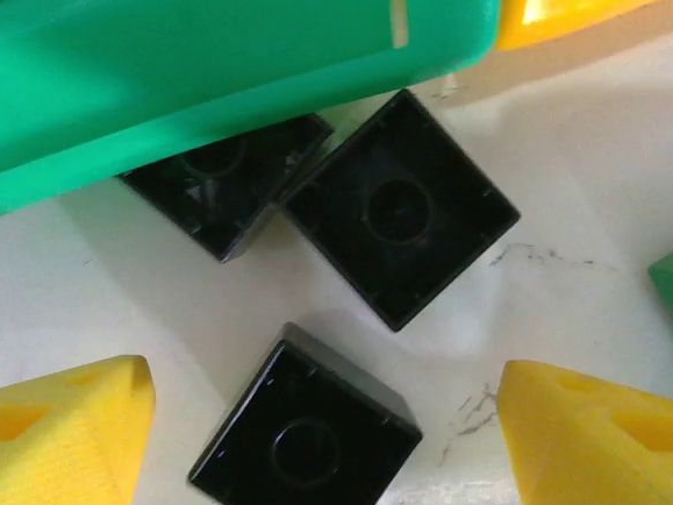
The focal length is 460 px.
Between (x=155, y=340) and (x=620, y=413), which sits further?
(x=155, y=340)

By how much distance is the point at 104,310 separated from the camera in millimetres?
103

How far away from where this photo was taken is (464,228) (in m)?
0.083

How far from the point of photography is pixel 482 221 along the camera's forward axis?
83 mm

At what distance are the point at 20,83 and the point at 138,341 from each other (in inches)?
2.43

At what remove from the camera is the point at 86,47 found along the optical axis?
0.195 ft

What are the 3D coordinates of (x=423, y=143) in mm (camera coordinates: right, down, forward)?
(16, -19, 81)

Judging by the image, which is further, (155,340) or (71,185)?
(155,340)

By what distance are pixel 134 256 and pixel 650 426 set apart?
4.08 inches

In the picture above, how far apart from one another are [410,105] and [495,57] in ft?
0.126

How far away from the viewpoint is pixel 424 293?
82 millimetres

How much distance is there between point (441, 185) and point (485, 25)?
0.027m

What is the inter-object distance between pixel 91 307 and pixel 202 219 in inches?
1.71

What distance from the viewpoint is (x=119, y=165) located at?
7.3 centimetres

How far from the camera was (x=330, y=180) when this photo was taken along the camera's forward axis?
8.1 centimetres

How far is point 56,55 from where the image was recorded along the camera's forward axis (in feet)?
0.194

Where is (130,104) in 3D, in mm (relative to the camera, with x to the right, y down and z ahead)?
(-31, -22, 66)

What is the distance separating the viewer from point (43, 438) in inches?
2.44

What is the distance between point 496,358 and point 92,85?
0.322 ft

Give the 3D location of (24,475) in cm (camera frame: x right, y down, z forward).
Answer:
(-4.0, 2.9, 5.7)
